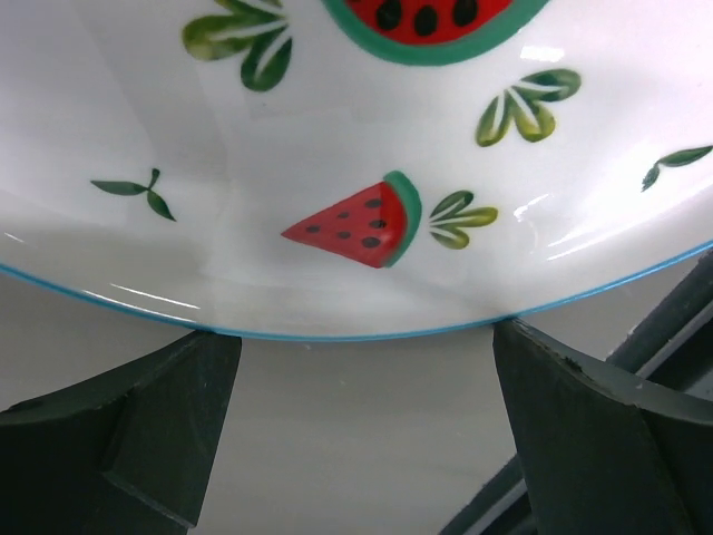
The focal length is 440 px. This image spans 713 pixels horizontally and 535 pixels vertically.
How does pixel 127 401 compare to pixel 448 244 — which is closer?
pixel 127 401

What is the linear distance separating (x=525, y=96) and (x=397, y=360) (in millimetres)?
102

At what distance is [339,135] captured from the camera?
97 millimetres

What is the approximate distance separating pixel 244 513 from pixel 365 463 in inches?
3.32

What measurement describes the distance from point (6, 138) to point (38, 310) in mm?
80

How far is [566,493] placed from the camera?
0.091 meters

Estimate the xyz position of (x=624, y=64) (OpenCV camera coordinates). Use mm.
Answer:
(54, -42, 88)

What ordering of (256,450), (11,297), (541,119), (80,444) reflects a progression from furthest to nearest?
1. (256,450)
2. (11,297)
3. (541,119)
4. (80,444)

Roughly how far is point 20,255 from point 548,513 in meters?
0.140

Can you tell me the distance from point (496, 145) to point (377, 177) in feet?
0.092

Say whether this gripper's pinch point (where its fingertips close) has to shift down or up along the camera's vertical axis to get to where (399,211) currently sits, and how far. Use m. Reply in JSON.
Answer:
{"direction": "up", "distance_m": 0.033}

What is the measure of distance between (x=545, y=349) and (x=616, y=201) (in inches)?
1.64

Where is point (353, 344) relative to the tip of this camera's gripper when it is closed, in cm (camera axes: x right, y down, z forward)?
(-0.4, 0.9, 0.8)

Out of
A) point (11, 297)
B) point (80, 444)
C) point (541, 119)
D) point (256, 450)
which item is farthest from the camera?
point (256, 450)

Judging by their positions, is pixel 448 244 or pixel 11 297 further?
pixel 11 297

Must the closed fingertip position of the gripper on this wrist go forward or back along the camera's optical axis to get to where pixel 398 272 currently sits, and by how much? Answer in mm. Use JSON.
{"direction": "back", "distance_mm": 31}

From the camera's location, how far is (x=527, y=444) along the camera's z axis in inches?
4.52

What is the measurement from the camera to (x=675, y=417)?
0.061 m

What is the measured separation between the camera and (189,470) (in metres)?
0.110

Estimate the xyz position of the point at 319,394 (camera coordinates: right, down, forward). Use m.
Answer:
(-0.017, 0.050, 0.174)

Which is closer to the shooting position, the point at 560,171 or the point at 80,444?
the point at 80,444

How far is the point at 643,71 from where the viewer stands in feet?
0.291

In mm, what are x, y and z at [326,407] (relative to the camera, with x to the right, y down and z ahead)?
(-15, 57, 180)

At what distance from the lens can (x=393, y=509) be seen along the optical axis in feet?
0.773

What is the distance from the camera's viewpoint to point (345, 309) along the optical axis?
124mm

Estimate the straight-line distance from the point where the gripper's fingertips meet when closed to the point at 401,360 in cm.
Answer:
2.5

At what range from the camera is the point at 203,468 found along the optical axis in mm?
118
